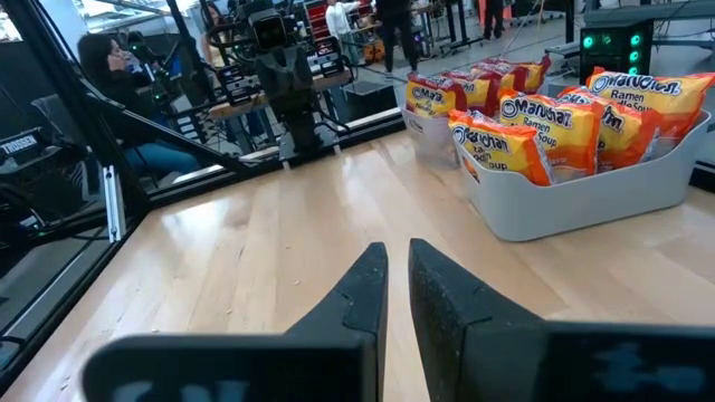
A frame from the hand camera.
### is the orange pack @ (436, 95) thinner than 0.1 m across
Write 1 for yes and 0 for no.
1

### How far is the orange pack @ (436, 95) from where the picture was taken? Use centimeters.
Depth: 54.4 cm.

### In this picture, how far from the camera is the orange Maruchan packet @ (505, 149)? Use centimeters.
Roughly 32.8 cm.

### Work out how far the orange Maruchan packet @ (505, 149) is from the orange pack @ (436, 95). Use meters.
Just about 0.244 m.

